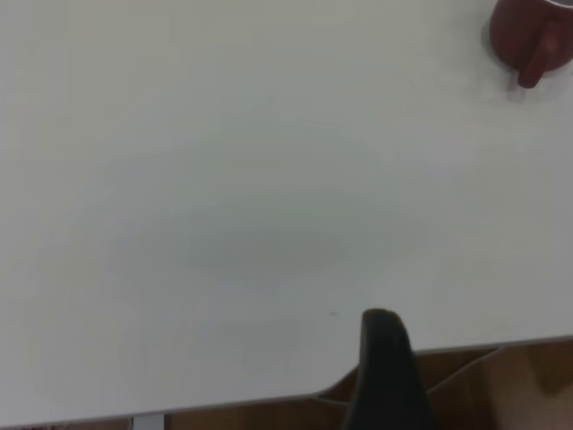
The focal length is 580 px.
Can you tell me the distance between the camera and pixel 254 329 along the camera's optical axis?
1.534 feet

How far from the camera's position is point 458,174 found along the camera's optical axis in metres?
0.53

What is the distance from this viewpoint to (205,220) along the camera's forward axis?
0.51 meters

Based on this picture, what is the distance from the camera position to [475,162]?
53.7cm

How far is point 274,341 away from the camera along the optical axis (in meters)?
0.46

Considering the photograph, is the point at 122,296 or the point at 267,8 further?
the point at 267,8

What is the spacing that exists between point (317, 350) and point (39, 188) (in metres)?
0.28

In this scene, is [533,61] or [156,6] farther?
[156,6]

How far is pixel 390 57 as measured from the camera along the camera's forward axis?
1.926ft

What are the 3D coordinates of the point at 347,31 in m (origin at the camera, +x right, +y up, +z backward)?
(0.062, 0.189, -0.600)

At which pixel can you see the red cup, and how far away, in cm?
(531, 27), 52.9 cm

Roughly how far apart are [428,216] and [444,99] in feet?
0.42

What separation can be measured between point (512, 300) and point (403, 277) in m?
0.09

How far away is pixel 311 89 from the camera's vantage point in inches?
22.39

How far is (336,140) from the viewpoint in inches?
21.43

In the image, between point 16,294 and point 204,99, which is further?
point 204,99

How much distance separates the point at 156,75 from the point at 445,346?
0.37 m

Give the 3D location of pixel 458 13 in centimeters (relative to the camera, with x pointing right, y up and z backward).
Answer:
(18.0, 21.1, -61.4)
